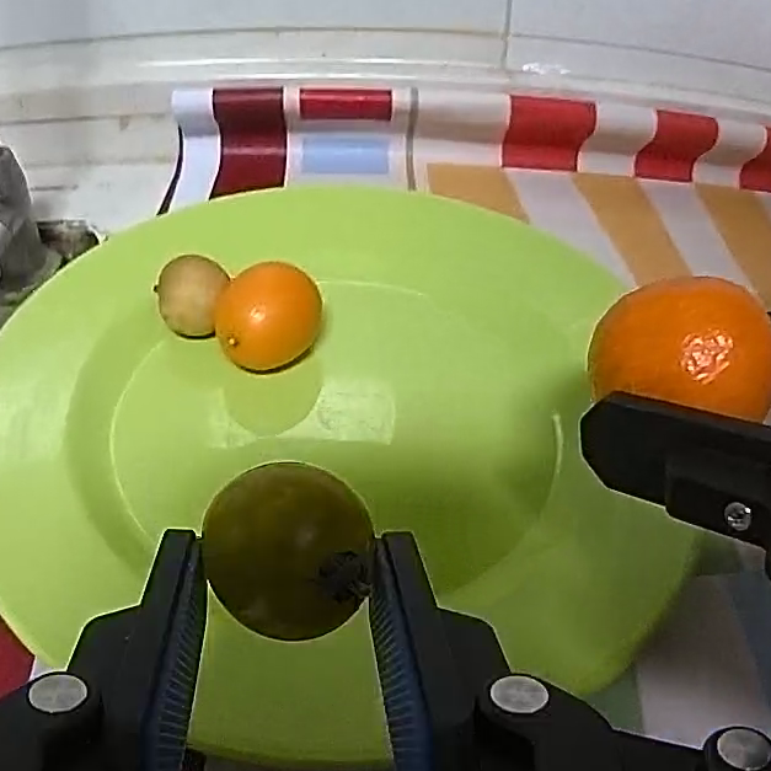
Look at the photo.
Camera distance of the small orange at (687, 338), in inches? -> 5.0in
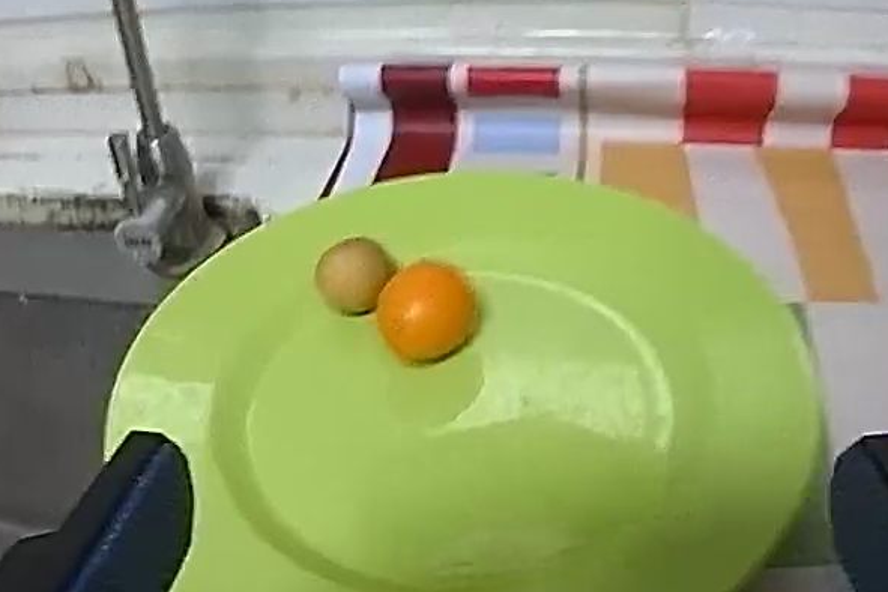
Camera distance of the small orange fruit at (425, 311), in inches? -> 11.6in
